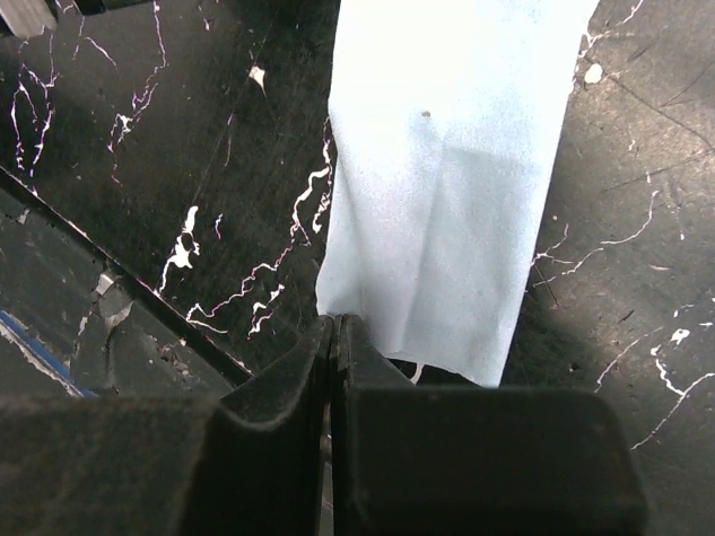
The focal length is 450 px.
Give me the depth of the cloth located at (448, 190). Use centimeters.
13.1 cm from the camera.

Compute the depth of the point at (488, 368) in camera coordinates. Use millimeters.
Approximately 138 mm.

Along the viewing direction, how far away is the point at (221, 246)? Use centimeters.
About 16.5 cm.

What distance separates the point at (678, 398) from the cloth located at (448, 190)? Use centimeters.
That's roughly 8.7 cm.

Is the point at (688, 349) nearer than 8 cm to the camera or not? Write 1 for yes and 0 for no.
0

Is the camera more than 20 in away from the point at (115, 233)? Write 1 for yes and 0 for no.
0

